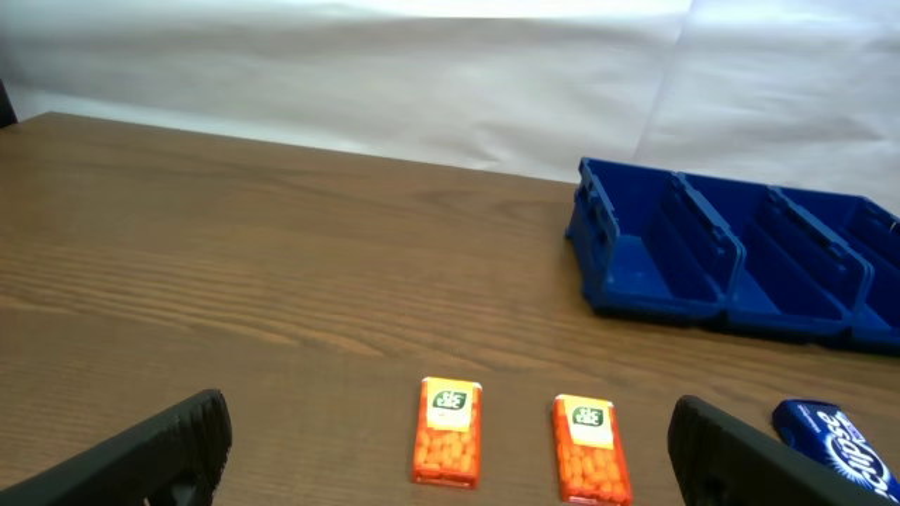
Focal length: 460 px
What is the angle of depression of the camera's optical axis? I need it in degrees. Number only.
34

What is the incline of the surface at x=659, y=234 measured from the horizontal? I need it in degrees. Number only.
90

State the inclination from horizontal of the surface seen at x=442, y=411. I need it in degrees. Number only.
3

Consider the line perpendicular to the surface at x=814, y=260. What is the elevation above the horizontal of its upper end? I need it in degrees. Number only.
1

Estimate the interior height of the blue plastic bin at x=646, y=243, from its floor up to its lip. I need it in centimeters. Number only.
8

